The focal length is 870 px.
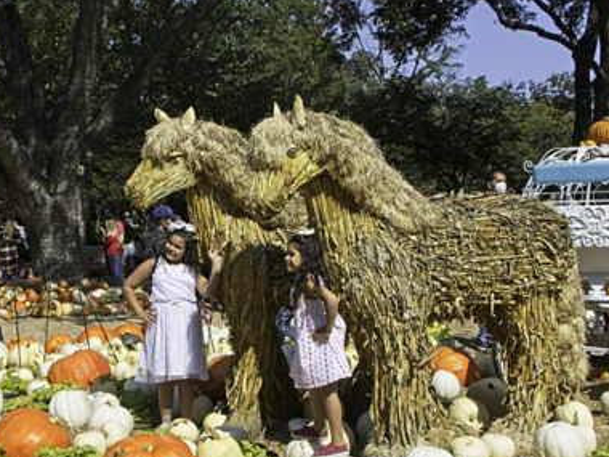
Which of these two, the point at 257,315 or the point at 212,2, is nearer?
the point at 257,315

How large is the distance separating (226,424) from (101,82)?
23.3 m

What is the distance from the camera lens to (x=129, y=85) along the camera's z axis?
1647 cm

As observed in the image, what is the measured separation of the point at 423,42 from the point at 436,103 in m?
4.79

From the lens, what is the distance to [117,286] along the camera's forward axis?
61.2 feet

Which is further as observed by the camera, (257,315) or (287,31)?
(287,31)

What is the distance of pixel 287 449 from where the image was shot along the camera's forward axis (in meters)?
6.03

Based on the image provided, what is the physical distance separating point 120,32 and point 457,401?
2404cm

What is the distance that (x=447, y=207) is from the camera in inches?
243

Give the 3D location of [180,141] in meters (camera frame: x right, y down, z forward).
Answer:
(-0.89, -0.62, 6.18)

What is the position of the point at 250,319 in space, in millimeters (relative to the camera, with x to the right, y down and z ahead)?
(-404, 685, 6469)

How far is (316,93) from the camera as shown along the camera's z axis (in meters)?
37.1

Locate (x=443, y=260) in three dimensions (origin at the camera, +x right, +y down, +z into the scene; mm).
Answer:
(901, 217, 5891)

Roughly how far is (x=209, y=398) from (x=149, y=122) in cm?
2089

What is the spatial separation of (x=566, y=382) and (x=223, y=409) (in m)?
2.66

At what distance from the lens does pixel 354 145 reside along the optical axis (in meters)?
5.57

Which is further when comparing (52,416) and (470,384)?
(470,384)

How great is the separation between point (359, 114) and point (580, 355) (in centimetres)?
2098

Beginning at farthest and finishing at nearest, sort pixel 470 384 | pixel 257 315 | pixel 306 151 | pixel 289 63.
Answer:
pixel 289 63 > pixel 470 384 > pixel 257 315 > pixel 306 151

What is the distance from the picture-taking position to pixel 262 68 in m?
30.5

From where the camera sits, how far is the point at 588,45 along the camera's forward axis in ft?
74.6

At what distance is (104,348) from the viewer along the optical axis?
31.2 feet

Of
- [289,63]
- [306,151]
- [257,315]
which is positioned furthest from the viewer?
[289,63]
